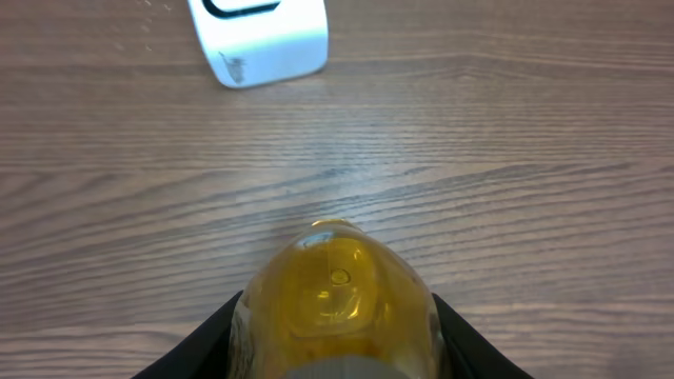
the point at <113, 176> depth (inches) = 11
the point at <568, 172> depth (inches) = 12
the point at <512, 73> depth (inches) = 12
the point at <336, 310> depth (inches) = 3
